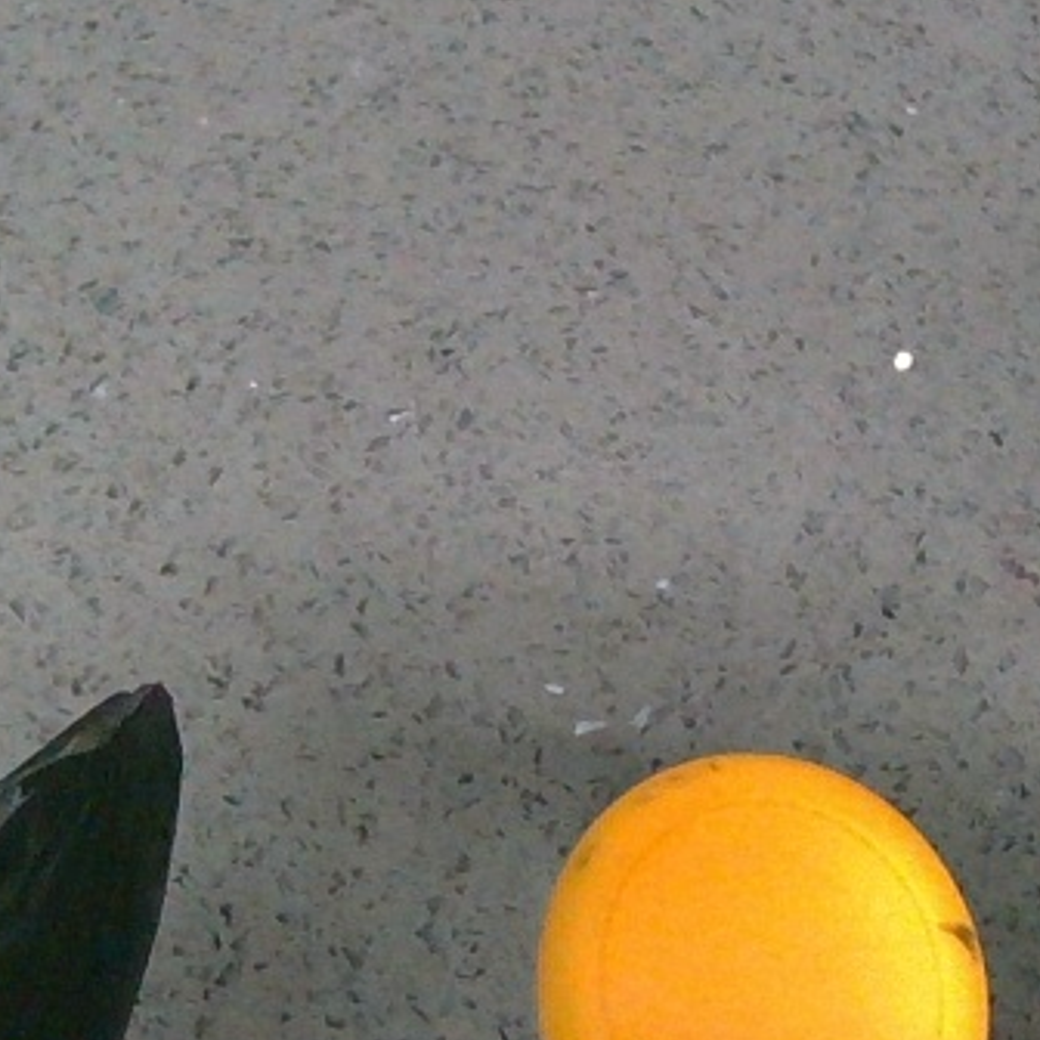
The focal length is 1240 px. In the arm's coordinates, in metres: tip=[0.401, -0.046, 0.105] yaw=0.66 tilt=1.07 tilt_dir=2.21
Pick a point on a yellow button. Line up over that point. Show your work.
Yellow button: at (769, 964)
Where the gripper would land: (649, 743)
Gap right in the picture: about 0.009 m
Gap up in the picture: about -0.018 m
Picture right, in the arm's axes = (cos(yaw), sin(yaw)) = (cos(0.66), sin(0.66)) = (0.790, 0.613)
Picture up, in the arm's axes = (-sin(yaw), cos(yaw)) = (-0.613, 0.790)
Move = gap right * picture right + gap up * picture up = 0.009 * (0.790, 0.613) + (-0.018) * (-0.613, 0.790) = (0.018, -0.009) m
Goal = tip + move = (0.401, -0.046) + (0.018, -0.009) = (0.419, -0.055) m
Distance to move = sqrt(0.018^2 + (-0.009)^2) = 0.02012 m
Lined up before moving (within 0.02 m)? 0.02012 >= 0.02, so no
